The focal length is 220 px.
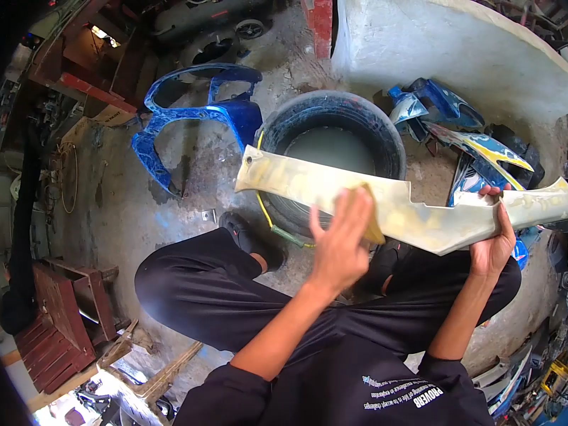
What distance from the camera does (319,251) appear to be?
1.135ft

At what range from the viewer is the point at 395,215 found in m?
0.300

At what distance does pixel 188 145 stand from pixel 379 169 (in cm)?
70.5

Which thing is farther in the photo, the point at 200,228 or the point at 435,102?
the point at 200,228

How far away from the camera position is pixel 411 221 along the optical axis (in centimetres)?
28.6

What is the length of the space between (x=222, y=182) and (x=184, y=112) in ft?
1.074

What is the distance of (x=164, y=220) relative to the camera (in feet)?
2.683

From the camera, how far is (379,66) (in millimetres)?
445

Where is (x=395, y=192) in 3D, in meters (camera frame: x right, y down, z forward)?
(0.168, -0.033, 0.301)

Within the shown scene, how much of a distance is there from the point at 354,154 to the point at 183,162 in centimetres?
64.0

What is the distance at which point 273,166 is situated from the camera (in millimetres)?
419

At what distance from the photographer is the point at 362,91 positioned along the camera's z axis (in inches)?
22.57

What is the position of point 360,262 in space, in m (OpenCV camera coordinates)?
(0.114, 0.075, 0.310)

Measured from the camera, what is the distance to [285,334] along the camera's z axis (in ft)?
1.002

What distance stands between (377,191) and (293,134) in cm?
31.8

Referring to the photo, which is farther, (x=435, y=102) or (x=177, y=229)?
(x=177, y=229)

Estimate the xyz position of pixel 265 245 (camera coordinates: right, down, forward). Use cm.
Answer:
(-6.3, 10.8, 72.5)

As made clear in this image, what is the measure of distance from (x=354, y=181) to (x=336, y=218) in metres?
0.070

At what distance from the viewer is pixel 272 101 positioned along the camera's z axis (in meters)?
0.717

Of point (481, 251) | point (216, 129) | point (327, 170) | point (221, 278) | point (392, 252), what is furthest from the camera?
point (216, 129)

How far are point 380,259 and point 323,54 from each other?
2.319 ft

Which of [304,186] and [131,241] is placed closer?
[304,186]

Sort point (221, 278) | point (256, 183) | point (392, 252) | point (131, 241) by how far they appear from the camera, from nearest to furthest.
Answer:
point (221, 278), point (256, 183), point (392, 252), point (131, 241)
